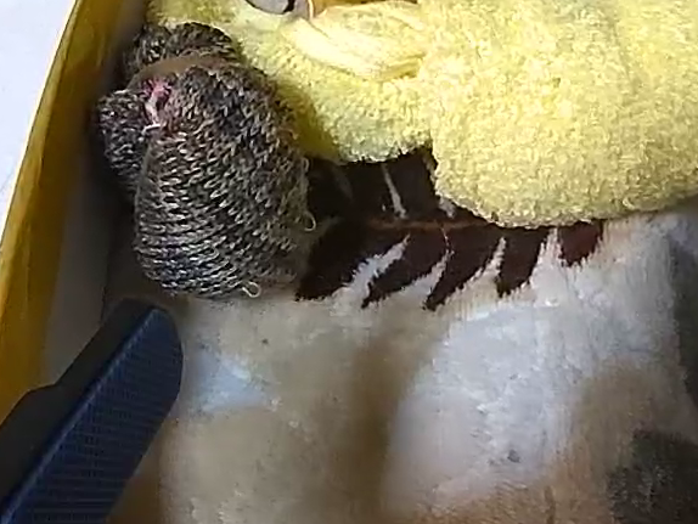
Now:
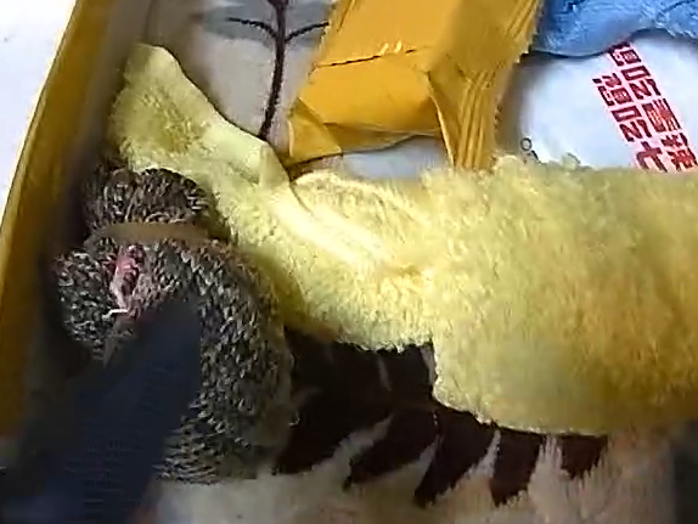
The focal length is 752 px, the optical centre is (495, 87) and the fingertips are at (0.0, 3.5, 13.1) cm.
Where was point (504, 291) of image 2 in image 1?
[487, 69]
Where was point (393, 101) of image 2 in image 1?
out of view
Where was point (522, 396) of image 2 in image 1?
[512, 172]
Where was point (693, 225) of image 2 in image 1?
[652, 6]
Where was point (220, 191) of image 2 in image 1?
[245, 40]
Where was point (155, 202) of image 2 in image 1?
[187, 44]
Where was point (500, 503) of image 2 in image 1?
[504, 296]
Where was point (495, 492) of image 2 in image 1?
[499, 287]
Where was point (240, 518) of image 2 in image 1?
[264, 343]
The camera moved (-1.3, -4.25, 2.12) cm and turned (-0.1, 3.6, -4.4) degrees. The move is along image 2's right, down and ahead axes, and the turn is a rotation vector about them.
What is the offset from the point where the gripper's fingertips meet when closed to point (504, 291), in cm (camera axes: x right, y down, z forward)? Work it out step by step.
Same point in image 1: (487, 69)
Lens distortion: small
Without the rotation = (487, 69) rotated by (0.1, -3.6, 4.4) degrees = (441, 65)
Parallax in y = 65 - 291 = -226 px
Pixels from centre = 65 - 87 = -22 px
Depth = (focal length * move down - pixels from centre * move ahead) / parallax = (752 * (-4.25) - (-22) * 2.12) / (-226) = (-3196 - (-46.64)) / (-226) = -3149.36 / (-226) = 13.9 cm
Right of the camera = (x - centre x) * depth / focal length = (504 - 495) * 13.9 / 752 = 0.2 cm
Down from the camera = (y - centre y) * depth / focal length = (291 - 87) * 13.9 / 752 = 3.8 cm
Offset = (right, down, depth) - fingertips = (0.2, 3.8, 13.9) - (0.0, 3.5, 13.1) = (0.2, 0.3, 0.8) cm
If I closed now, would that point be between the fingertips? maybe
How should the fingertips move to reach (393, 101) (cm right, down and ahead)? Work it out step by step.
Same point in image 1: out of view, so can't triangulate
Depth by eye ≈ 16.5 cm
Right of the camera = (x - centre x) * depth / focal length = (393 - 495) * 16.5 / 752 = -2.2 cm
Down from the camera = (y - centre y) * depth / focal length = (101 - 87) * 16.5 / 752 = 0.3 cm
Offset = (right, down, depth) - fingertips = (-2.2, 0.3, 16.5) - (0.0, 3.5, 13.1) = (-2.2, -3.2, 3.4) cm
If I closed now, would that point be between the fingertips? no
